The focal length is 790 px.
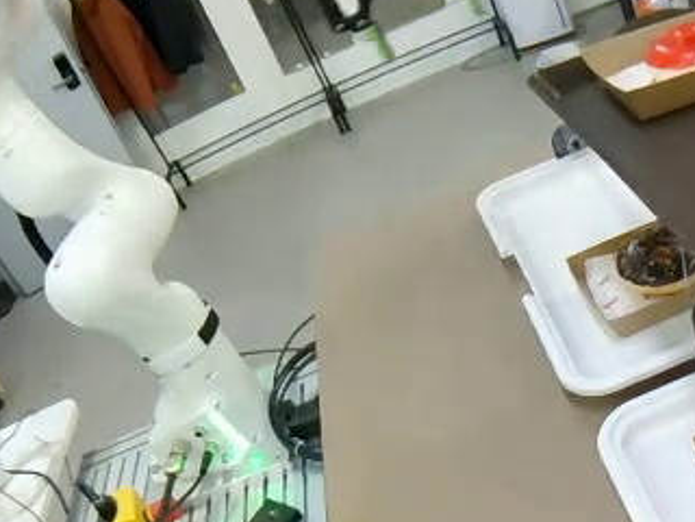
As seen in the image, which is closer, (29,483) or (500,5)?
(29,483)

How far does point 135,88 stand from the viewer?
4162mm

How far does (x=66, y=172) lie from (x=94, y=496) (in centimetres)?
45.5

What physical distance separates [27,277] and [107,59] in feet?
4.500

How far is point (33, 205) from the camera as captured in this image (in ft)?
2.995

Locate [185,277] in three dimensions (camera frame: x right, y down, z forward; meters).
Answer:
(-0.729, 0.063, 3.504)

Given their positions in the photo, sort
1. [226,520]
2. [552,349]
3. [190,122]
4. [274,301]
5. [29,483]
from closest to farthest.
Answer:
1. [552,349]
2. [226,520]
3. [29,483]
4. [274,301]
5. [190,122]

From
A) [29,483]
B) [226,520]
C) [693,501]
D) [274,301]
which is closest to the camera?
[693,501]

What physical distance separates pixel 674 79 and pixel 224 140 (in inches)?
162.07

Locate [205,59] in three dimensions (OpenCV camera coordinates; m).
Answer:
(-0.815, -1.139, 4.334)

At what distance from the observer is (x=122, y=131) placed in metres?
4.357

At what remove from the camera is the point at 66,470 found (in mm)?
1203

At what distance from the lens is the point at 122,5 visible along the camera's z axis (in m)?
4.063

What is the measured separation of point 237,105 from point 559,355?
13.011 ft

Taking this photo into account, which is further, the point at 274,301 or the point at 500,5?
the point at 500,5

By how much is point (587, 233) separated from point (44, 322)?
11.970ft

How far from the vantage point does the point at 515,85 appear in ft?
12.213

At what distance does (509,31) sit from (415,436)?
3811 mm

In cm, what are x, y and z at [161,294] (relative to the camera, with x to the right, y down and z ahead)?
(-23.8, 3.9, 99.0)

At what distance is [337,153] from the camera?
12.952 feet

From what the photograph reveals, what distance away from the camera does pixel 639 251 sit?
0.778 metres

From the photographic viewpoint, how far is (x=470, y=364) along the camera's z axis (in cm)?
80.1

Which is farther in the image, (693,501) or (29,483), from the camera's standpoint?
(29,483)
